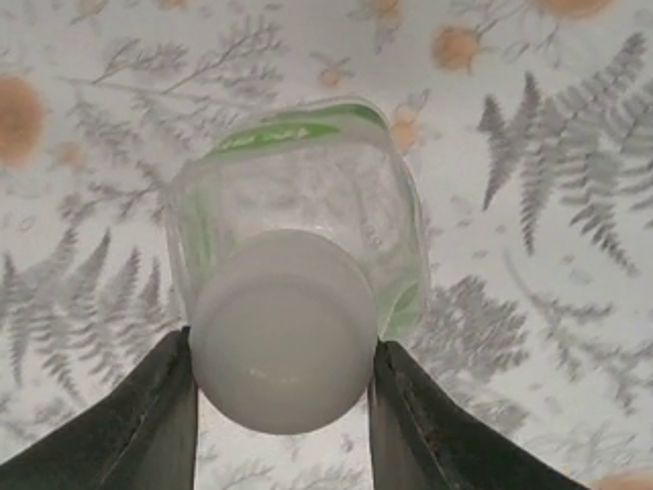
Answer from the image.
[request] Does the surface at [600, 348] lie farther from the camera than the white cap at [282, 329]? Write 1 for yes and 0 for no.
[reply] 1
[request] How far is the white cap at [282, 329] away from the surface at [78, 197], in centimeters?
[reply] Measured point to point, the white cap at [282, 329] and the surface at [78, 197] are 31.4cm apart.
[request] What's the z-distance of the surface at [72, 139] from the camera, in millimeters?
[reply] The surface at [72, 139] lies at roughly 414mm from the camera.
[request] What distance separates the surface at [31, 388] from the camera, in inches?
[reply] The distance between the lens and the surface at [31, 388] is 17.5in.
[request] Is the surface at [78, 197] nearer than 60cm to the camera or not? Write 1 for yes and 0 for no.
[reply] 1
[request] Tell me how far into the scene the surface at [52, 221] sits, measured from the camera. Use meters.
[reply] Along the camera's viewing axis, the surface at [52, 221] is 0.425m out.
